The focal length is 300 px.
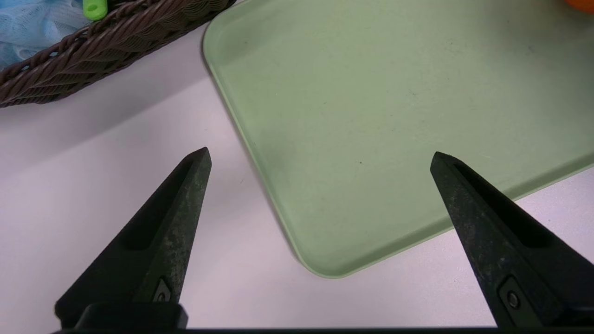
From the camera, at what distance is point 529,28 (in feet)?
0.876

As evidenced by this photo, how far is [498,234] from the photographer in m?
0.081

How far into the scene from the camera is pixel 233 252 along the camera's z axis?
288 mm

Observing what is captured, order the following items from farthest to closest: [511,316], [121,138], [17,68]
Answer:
[121,138] > [17,68] > [511,316]

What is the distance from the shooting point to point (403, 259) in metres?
0.277

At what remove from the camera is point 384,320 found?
0.278 m

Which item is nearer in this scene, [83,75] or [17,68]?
[17,68]

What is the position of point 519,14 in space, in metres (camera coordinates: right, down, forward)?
(0.201, -0.140, 0.268)

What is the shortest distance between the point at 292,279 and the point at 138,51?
256 millimetres

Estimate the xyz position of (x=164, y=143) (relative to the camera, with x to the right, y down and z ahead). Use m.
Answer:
(-0.130, -0.026, 0.293)

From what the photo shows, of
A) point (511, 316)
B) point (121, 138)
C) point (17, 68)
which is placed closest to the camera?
point (511, 316)

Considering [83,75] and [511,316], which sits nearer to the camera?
[511,316]

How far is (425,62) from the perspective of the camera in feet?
0.896

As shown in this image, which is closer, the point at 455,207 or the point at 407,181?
the point at 455,207

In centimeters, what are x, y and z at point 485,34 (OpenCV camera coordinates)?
(17.2, -12.3, 27.0)

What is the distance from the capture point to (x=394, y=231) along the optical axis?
27.6cm

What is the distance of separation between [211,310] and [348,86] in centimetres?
25.1

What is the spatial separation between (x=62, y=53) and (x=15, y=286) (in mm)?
262

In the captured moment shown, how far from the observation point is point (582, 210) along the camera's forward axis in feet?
0.869

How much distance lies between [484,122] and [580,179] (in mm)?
99

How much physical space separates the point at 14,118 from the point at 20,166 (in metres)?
0.049

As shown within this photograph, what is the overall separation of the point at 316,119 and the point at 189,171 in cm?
19.0

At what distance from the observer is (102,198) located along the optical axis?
29.7cm
